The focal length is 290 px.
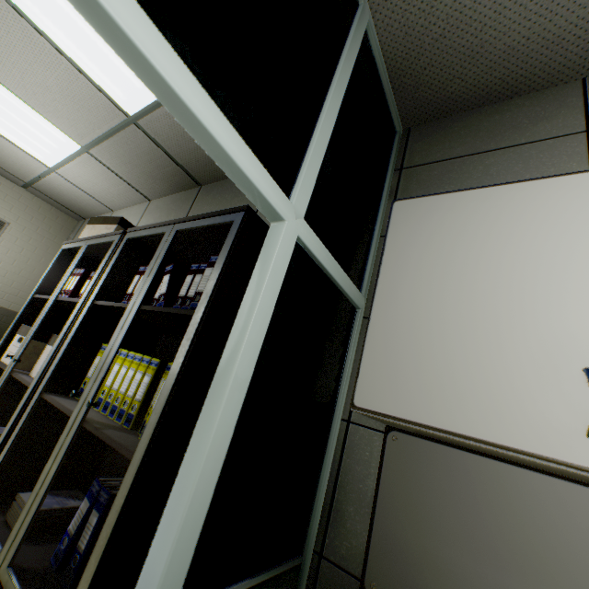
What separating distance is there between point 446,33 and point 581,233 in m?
1.28

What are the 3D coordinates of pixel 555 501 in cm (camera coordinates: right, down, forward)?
(77, 61, 87)

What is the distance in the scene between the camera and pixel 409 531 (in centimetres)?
101

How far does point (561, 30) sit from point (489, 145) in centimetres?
49

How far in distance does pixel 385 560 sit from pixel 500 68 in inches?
88.0

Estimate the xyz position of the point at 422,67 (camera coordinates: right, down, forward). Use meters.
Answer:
(0.69, -1.22, 1.58)

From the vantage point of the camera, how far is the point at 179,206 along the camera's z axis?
3184 mm

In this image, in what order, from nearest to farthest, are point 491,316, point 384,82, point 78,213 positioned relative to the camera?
point 491,316 < point 384,82 < point 78,213

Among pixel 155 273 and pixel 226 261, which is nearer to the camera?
pixel 226 261

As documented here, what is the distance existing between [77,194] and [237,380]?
184 inches

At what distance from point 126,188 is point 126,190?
0.05 m

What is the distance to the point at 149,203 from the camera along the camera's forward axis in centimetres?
367

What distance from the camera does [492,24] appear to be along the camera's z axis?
135cm

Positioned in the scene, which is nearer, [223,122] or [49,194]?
[223,122]

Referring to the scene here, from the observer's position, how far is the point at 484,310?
82 cm

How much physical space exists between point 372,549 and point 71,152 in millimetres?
4257

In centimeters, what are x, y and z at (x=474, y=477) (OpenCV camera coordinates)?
(60, 61, 99)

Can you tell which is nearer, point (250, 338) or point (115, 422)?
point (250, 338)

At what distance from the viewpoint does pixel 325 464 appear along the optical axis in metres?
1.22

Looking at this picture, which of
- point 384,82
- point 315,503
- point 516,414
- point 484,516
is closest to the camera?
point 516,414

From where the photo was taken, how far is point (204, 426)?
741mm

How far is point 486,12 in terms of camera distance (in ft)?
4.33

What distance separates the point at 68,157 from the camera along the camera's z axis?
336cm
